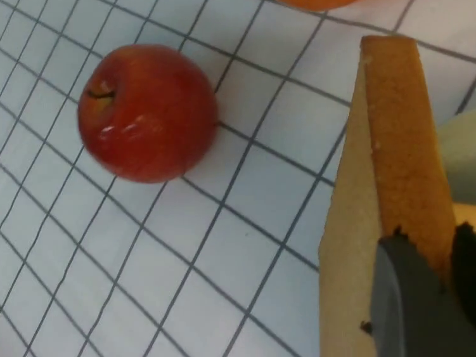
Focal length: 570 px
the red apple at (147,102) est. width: 77 mm
